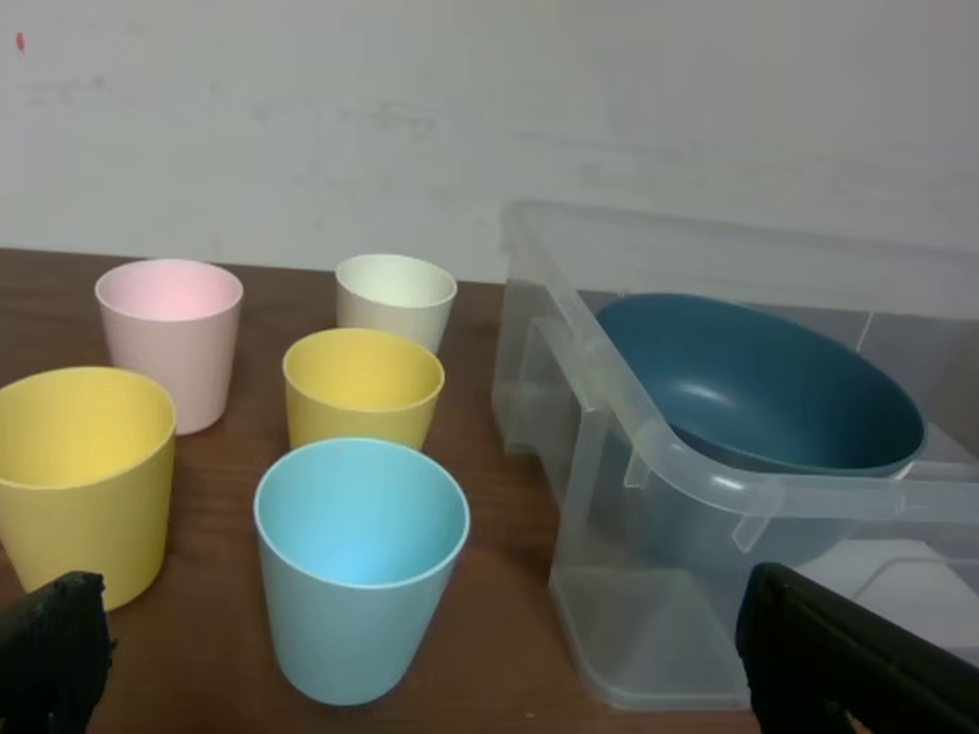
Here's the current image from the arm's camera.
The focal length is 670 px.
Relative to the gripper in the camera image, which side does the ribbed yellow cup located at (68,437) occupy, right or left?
left

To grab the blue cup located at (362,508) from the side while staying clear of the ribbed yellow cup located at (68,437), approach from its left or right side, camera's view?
right

